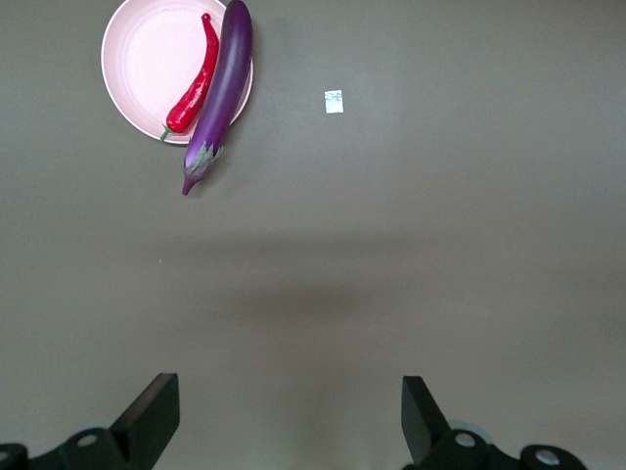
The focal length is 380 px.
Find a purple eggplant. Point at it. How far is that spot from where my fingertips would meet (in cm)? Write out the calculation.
Where the fingertips would meet: at (292, 382), depth ≈ 16.4 cm
Purple eggplant: at (229, 77), depth ≈ 46.8 cm
Forward = object depth - fingertip depth = 46.8 - 16.4 = 30.4 cm
Right of the fingertips ≈ -9.7 cm
Down from the fingertips ≈ -26.2 cm
Straight-line distance = √(forward² + right² + down²) = √(30.4² + (-9.7)² + (-26.2)²) = 41.3 cm
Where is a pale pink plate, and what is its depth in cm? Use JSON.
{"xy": [155, 39], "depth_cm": 50.7}
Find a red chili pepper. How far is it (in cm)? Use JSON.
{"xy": [186, 110], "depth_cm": 49.9}
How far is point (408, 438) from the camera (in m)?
0.137
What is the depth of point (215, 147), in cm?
49.2
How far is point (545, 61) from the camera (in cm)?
53.2
